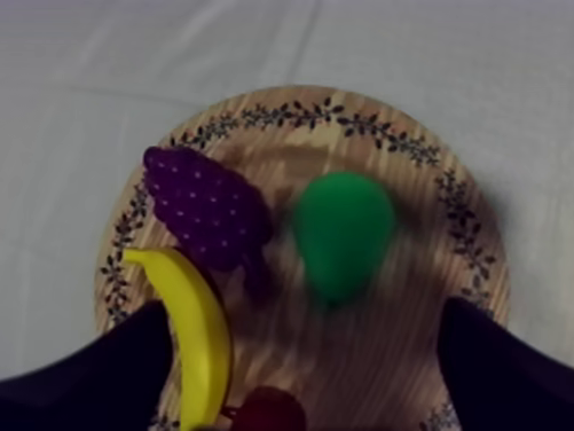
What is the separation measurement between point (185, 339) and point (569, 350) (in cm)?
26.7

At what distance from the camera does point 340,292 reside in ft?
0.893

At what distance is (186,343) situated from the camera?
28.2cm

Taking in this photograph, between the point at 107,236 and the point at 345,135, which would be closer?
the point at 345,135

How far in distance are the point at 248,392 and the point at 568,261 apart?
24.7cm

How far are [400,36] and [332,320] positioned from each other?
225 mm

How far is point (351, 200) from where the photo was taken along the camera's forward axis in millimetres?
254

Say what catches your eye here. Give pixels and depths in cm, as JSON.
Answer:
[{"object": "board", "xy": [383, 354], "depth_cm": 28.1}, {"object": "pear", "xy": [340, 233], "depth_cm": 25.4}]

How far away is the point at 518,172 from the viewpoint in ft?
0.946

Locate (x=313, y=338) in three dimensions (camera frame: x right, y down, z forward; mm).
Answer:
(17, 84, 296)

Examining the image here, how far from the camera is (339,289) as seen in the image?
270 millimetres

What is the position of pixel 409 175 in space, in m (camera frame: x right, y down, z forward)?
(0.083, -0.027, 0.295)

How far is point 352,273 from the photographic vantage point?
0.860 ft

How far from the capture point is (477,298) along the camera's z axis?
0.267 meters

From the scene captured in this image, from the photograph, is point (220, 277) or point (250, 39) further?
point (250, 39)

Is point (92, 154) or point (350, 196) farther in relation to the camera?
point (92, 154)

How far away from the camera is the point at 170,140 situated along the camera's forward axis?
34.4 centimetres

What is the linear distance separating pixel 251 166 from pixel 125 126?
0.131 meters
